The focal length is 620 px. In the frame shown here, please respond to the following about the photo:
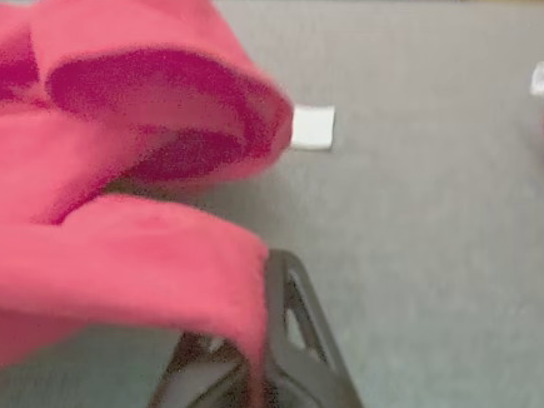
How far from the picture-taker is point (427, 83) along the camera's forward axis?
262 mm

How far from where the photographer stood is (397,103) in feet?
0.810

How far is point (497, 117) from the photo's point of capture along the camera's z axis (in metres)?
0.243

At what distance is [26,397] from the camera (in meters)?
0.142

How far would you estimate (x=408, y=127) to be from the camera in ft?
0.767

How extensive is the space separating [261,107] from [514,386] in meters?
0.094

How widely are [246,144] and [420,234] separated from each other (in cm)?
6.3

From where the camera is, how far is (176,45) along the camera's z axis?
13.8cm

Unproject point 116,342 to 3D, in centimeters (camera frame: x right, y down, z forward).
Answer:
(-3.9, 3.5, 15.3)

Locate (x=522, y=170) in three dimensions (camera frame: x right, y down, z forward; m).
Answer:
(0.086, -0.011, 0.216)

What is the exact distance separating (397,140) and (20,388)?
0.150m

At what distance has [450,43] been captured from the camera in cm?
29.7

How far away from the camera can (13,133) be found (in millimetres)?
179

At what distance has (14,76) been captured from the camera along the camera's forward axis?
0.200m

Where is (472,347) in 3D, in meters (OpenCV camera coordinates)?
(0.052, 0.037, 0.161)
